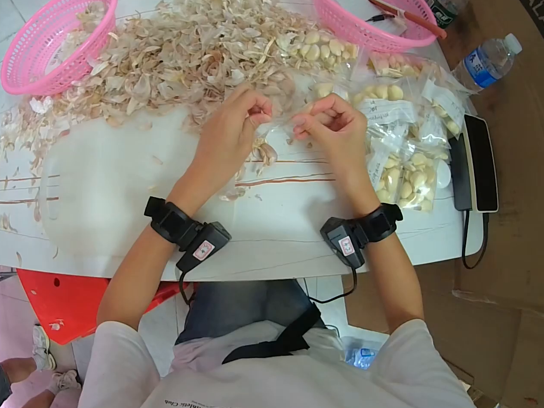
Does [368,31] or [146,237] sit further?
[368,31]

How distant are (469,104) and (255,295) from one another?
53.0 centimetres

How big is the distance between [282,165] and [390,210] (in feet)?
0.51

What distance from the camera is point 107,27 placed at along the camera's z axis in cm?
28.6

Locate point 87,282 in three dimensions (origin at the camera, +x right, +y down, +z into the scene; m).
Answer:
(-0.439, 0.189, 0.502)

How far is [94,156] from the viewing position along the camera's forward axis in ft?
1.05

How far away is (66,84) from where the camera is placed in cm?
29.4

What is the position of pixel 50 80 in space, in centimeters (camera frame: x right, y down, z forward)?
(-32.9, -19.6, 26.0)

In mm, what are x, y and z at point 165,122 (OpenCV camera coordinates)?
(-148, -117, 338)

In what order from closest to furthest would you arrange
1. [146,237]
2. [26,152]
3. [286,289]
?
[146,237], [26,152], [286,289]

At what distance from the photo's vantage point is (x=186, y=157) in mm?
337

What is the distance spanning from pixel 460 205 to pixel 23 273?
1.03 metres

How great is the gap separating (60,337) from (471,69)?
1.09 meters

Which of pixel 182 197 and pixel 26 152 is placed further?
pixel 26 152

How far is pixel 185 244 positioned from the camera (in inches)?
11.44

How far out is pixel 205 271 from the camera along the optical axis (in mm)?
328

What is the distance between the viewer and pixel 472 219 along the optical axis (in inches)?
14.84

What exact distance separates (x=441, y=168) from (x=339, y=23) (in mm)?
286

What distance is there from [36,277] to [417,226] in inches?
34.47

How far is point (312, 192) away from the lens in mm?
361

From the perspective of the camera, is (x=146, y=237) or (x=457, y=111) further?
(x=457, y=111)

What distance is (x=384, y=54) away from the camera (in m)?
0.37

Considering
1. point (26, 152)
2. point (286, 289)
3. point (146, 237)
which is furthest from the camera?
point (286, 289)
